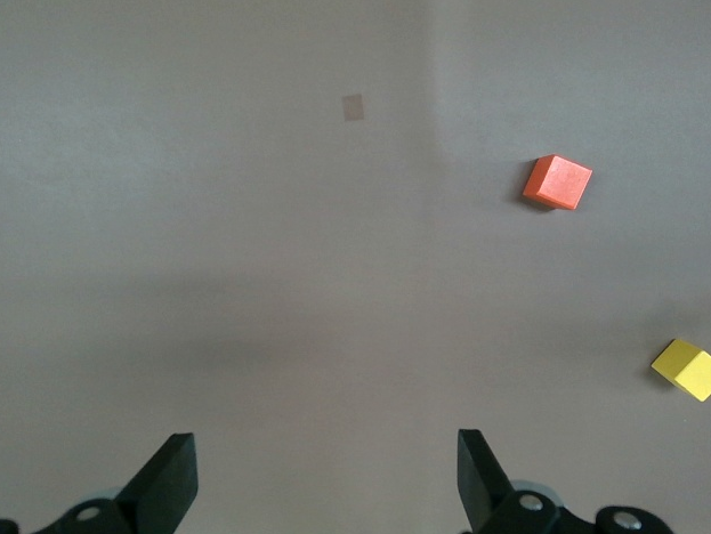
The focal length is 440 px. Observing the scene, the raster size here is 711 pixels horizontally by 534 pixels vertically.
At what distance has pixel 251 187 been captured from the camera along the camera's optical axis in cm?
54.8

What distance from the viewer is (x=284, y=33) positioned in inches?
20.46

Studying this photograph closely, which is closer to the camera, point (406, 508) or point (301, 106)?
point (301, 106)

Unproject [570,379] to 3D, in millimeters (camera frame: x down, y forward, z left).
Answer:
(149, 581, -285)

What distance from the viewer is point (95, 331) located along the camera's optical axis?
58.0cm

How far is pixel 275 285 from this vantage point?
22.33 inches

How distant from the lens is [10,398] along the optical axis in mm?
597

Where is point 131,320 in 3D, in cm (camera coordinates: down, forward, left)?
(7.0, 57.7, 29.3)

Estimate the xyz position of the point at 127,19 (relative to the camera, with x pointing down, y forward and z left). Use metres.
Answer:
(-0.290, 0.520, 0.268)

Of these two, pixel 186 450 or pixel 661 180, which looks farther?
pixel 661 180

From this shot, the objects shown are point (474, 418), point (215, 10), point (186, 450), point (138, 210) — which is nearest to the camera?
point (186, 450)

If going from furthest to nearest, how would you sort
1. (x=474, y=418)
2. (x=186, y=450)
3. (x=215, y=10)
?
1. (x=474, y=418)
2. (x=215, y=10)
3. (x=186, y=450)

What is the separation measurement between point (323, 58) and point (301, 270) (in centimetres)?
25.6

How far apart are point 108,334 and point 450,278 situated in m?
0.453

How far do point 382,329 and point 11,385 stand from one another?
0.507 m

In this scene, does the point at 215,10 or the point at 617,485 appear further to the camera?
the point at 617,485

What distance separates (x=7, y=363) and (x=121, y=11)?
47.5 centimetres

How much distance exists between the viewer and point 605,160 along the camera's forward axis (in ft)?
1.760

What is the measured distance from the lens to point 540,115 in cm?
52.9

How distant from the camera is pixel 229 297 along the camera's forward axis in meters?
0.570

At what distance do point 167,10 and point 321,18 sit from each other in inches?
7.12

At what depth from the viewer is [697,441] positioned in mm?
592

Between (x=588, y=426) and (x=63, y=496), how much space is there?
2.423ft
